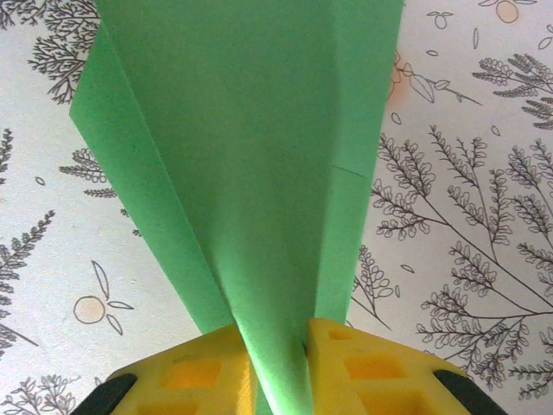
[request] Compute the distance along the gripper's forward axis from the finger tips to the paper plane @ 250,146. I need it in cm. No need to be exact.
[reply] 3cm
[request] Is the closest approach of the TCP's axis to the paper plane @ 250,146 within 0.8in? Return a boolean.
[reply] false
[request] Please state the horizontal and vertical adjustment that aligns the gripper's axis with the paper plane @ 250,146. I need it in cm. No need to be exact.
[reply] 1cm left, 4cm up
